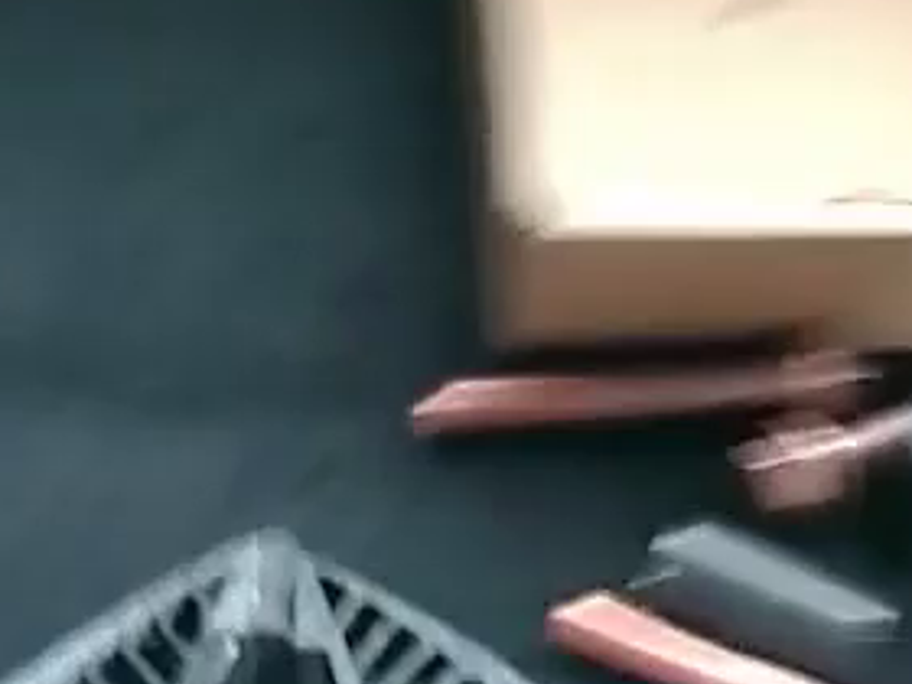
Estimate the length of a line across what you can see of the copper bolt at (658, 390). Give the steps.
True size ≈ 8.0 cm
Edges: (413, 405), (865, 379)
Size in pixels = sqrt((865 - 413)^2 + (405 - 379)^2) = 453 px
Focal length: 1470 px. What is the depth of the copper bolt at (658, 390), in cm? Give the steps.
Distance from the camera = focal length * true size / size in pixels = 1470 * 8.0 / 453 = 26.0 cm
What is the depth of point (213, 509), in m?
0.249
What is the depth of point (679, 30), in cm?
32.5
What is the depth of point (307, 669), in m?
0.116
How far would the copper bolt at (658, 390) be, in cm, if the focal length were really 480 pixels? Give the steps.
Distance from the camera = focal length * true size / size in pixels = 480 * 8.0 / 453 = 8.5 cm
